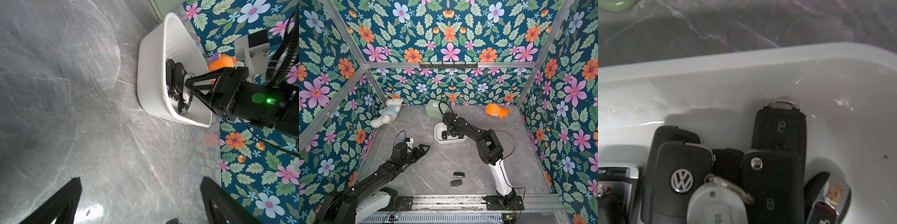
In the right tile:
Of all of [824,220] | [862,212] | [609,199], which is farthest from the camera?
[862,212]

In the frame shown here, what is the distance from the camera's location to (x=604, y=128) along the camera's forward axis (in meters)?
0.120

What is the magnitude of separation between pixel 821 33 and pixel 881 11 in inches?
1.81

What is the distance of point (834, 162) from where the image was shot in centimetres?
14.6

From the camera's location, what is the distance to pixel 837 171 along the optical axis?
146mm

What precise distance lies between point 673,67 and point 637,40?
0.090 metres

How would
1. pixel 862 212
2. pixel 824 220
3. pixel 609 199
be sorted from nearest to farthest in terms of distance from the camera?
pixel 609 199, pixel 824 220, pixel 862 212

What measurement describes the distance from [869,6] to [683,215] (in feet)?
0.608

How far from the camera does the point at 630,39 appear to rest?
0.133 m

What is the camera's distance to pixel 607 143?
0.397ft

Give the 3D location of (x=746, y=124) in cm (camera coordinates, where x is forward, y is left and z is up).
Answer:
(13.8, 0.1, -0.9)

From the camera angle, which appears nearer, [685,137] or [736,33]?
[685,137]

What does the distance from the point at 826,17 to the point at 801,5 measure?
20 mm

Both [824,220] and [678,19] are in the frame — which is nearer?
[824,220]

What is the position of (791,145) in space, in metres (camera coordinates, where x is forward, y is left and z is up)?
(0.119, -0.026, -0.019)

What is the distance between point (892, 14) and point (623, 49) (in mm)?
199

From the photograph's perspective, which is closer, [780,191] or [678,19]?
[780,191]

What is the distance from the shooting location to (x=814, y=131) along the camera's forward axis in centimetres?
14.7

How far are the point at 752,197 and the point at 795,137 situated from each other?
4.4cm

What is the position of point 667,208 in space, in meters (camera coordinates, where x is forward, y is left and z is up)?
(0.095, 0.044, -0.050)

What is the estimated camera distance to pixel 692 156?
0.334 feet

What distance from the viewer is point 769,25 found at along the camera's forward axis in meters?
0.149

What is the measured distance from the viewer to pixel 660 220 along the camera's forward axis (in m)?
0.094
